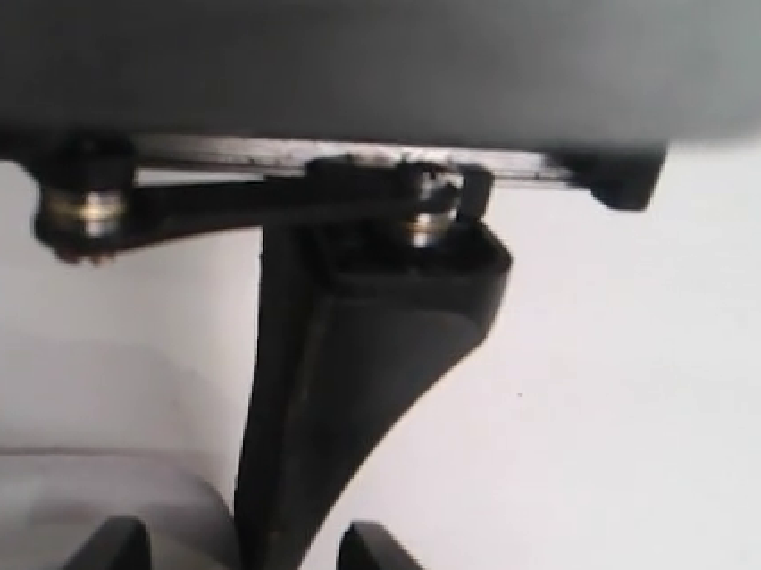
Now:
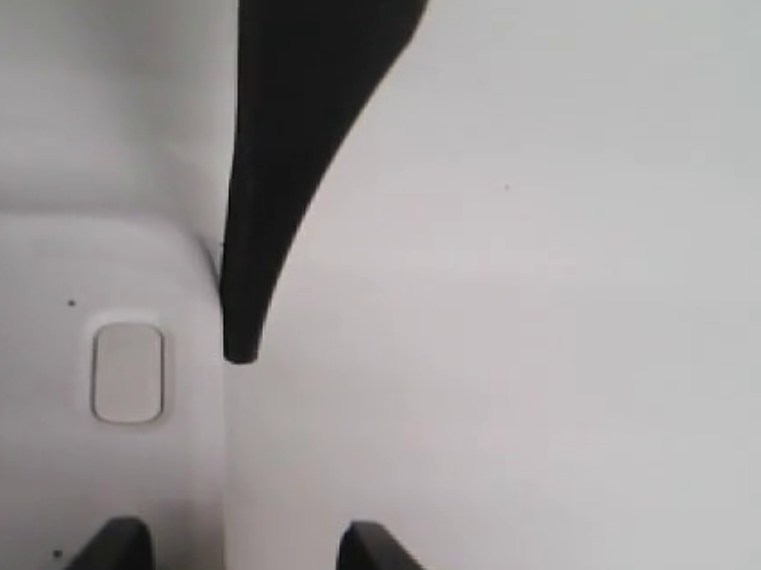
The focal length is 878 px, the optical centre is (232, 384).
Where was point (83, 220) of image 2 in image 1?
[87, 474]
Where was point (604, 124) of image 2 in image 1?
[613, 325]
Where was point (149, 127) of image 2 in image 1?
[146, 333]
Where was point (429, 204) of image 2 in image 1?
[443, 415]
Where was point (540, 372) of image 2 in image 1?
out of view
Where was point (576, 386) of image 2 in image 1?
out of view
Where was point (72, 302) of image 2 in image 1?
out of view
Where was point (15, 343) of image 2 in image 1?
out of view
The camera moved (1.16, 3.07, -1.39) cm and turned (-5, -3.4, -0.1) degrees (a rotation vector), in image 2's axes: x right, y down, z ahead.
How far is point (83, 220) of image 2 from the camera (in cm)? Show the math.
In image 1: (87, 474)
Lens distortion: small
Without the rotation = (87, 474) rotated by (5, 3.4, 0.1) degrees = (141, 396)
Disparity in y = 396 - 220 = 176 px
Pixels from centre = 396 - 384 = 12 px
Depth = (focal length * move down - pixels from centre * move ahead) / disparity = (878 * 3.07 - 12 * (-1.39)) / 176 = (2695.46 - (-16.68)) / 176 = 2712.14 / 176 = 15.4 cm
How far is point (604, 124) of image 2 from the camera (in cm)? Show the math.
In image 1: (613, 325)
Lens distortion: small
Without the rotation = (613, 325) rotated by (5, 3.4, 0.1) degrees = (681, 245)
Disparity in y = 245 - 124 = 121 px
Pixels from centre = 245 - 384 = -139 px
Depth = (focal length * move down - pixels from centre * move ahead) / disparity = (878 * 3.07 - (-139) * (-1.39)) / 121 = (2695.46 - 193.21) / 121 = 2502.25 / 121 = 20.7 cm
